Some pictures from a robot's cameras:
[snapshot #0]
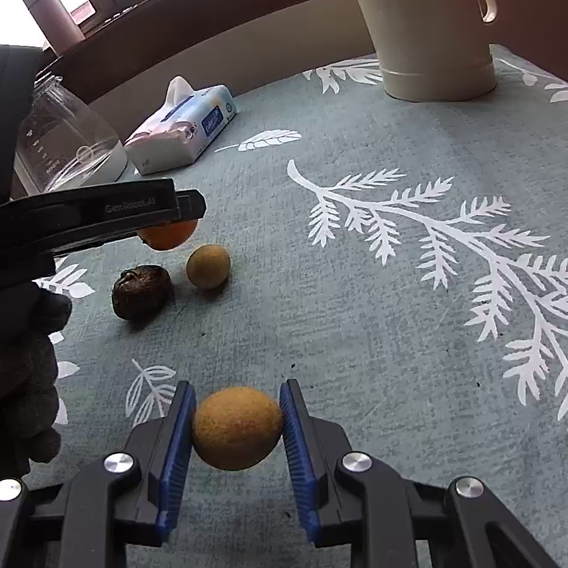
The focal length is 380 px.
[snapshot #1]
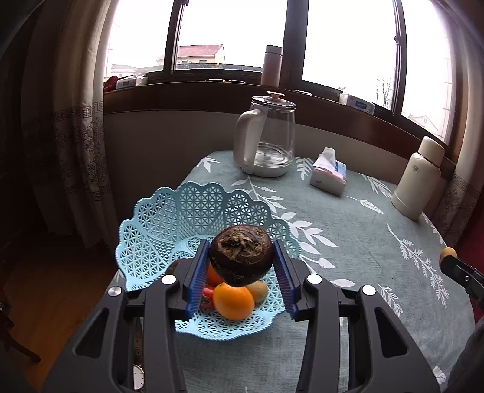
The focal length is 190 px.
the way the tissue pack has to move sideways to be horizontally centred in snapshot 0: right.
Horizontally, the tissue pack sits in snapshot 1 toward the right.
